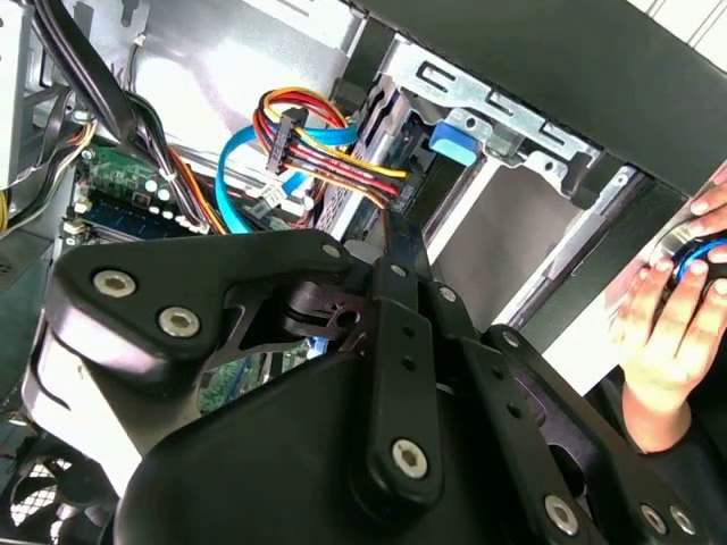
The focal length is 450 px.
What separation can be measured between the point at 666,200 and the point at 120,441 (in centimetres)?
18.0

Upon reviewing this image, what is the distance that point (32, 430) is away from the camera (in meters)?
0.355

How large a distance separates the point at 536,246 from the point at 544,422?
0.434 feet

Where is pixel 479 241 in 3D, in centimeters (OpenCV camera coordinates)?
(7.3, -1.8, 27.8)

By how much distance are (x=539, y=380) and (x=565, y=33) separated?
9.8 centimetres

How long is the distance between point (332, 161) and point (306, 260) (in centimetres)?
7.1

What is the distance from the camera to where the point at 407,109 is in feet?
0.555

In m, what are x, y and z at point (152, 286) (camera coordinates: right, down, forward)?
(-0.035, 0.003, 0.074)

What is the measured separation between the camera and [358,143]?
0.708 ft

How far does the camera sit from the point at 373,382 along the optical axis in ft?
0.247

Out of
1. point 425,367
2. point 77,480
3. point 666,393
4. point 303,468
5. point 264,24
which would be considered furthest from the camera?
point 666,393

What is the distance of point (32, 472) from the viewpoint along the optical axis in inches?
13.47

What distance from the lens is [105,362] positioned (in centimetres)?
6.7

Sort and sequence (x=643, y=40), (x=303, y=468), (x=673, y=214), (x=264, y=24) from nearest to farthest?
(x=303, y=468) → (x=643, y=40) → (x=673, y=214) → (x=264, y=24)

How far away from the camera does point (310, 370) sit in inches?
3.17

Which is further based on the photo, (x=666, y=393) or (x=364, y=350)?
(x=666, y=393)

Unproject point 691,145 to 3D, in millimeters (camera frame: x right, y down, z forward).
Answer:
(110, -42, 149)

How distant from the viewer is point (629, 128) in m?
0.145

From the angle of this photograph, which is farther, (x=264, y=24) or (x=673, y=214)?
(x=264, y=24)

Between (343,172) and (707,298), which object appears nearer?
(343,172)

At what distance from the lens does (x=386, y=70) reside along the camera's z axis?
136mm

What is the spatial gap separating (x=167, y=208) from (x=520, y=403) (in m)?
0.289
